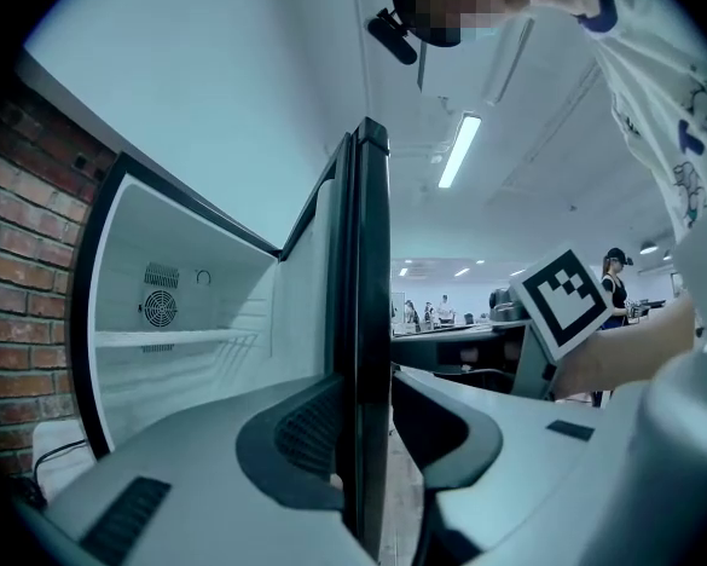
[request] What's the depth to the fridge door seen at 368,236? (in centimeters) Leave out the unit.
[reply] 9.9
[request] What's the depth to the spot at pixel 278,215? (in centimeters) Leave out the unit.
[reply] 100.9
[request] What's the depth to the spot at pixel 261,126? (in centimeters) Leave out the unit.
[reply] 71.5
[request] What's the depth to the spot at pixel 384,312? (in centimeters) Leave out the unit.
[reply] 9.6
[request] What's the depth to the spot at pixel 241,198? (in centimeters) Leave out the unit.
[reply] 69.3
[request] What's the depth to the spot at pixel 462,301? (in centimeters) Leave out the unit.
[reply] 389.7
